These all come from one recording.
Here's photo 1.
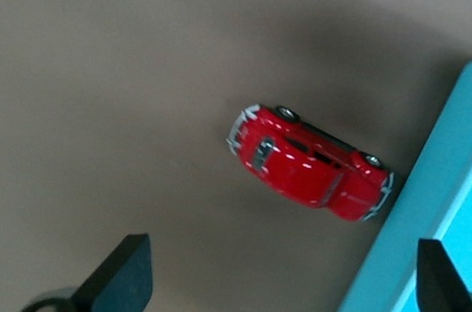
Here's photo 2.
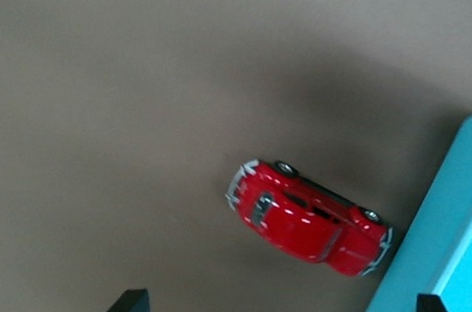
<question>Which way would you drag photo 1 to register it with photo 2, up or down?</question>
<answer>Down.</answer>
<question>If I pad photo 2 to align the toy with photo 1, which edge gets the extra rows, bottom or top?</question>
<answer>Bottom.</answer>
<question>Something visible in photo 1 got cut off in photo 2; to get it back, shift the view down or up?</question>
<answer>Down.</answer>
